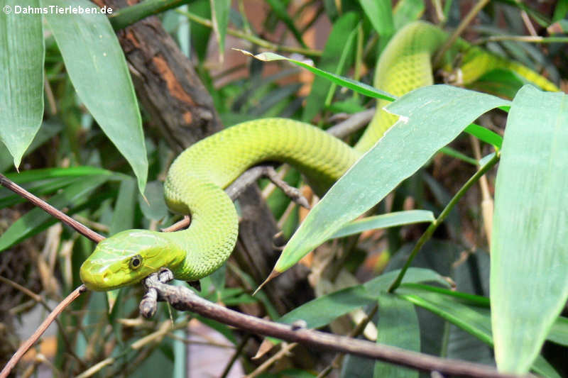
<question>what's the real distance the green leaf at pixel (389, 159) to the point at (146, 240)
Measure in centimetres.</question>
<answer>Roughly 13.7 cm</answer>
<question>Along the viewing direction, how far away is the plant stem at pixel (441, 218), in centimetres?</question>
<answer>Roughly 44.1 cm</answer>
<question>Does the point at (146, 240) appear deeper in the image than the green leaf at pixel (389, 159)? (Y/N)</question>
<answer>Y</answer>
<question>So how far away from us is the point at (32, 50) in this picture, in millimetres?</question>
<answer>Roughly 441 mm</answer>
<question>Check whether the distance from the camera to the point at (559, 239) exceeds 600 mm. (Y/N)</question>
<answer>N</answer>
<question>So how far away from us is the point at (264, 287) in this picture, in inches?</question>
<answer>Roughly 25.7 in</answer>
